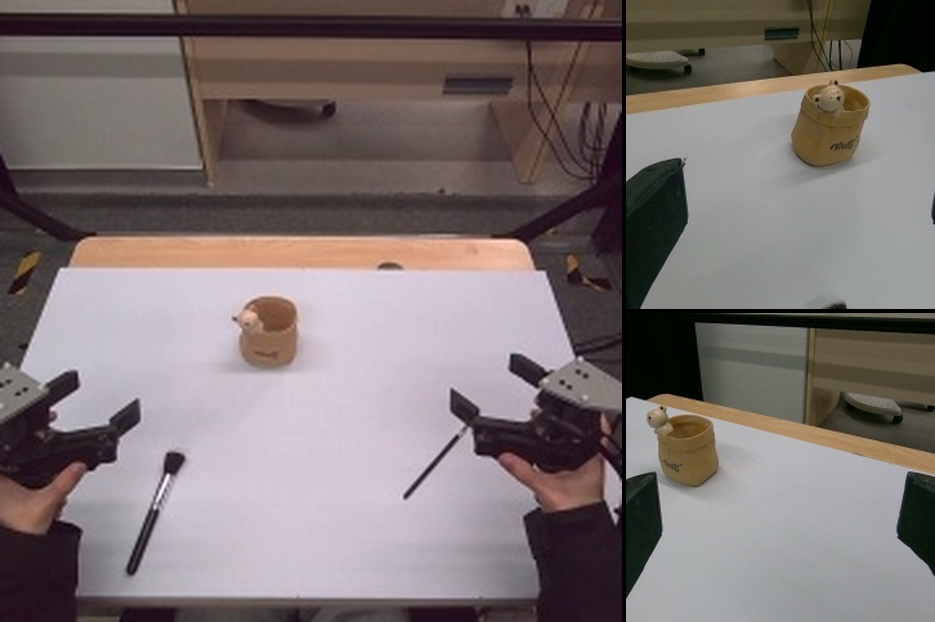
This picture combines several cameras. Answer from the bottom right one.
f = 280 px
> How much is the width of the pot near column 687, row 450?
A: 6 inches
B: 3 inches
B
